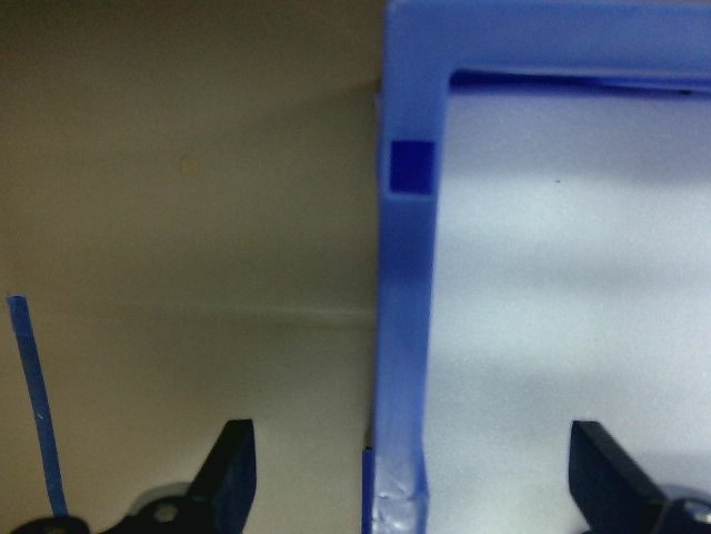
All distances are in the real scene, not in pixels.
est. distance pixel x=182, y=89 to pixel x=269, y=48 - 42 mm
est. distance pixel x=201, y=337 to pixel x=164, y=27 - 144 mm
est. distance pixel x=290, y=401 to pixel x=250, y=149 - 132 mm
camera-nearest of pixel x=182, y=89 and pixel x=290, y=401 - pixel x=182, y=89
